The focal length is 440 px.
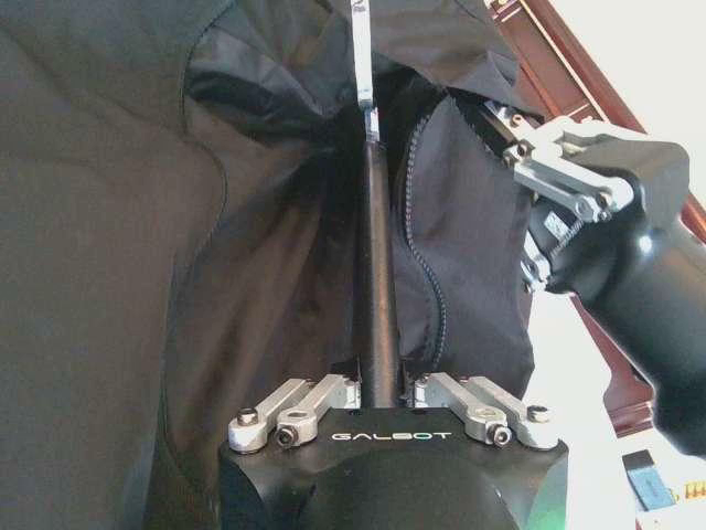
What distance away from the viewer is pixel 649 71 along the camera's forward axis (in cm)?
168.9

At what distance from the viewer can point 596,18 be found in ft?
6.011

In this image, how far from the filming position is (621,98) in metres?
1.718

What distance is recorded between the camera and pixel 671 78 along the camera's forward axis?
1645 mm

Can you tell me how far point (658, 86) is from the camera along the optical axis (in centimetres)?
166.4

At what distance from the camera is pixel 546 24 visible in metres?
1.881

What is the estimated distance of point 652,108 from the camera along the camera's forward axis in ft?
5.448
